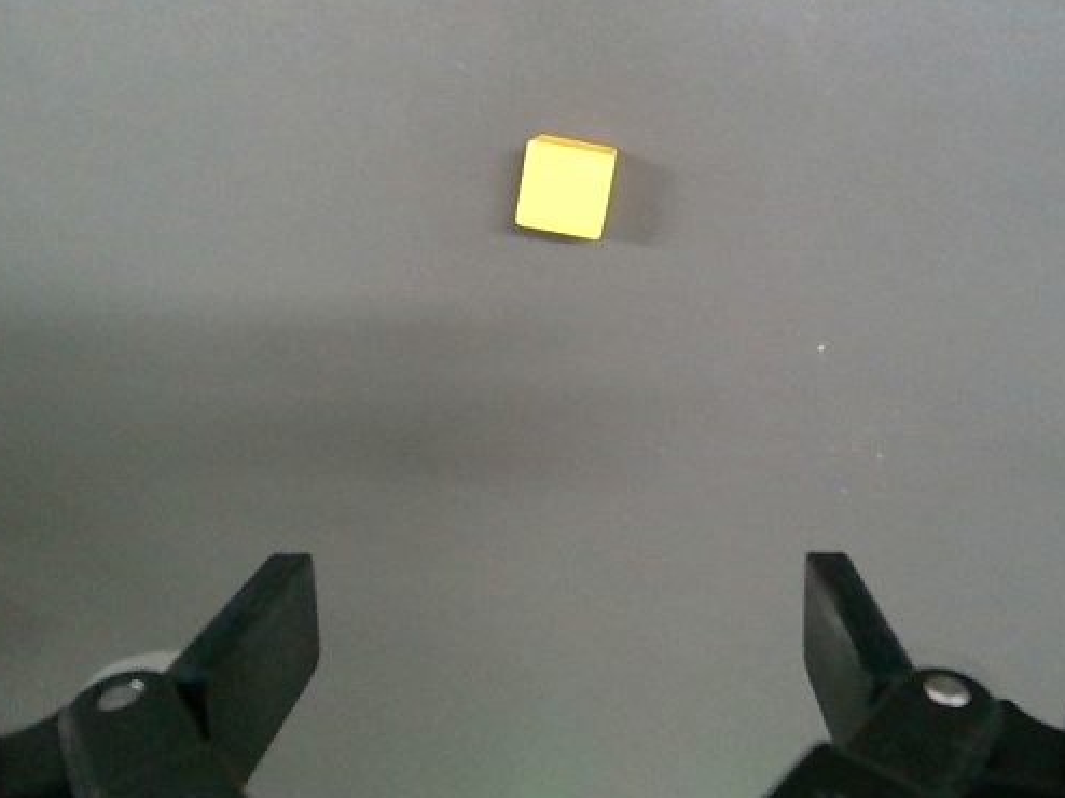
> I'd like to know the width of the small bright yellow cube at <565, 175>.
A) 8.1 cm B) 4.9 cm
B)
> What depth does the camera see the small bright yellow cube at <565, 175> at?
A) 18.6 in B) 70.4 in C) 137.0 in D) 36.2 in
A)
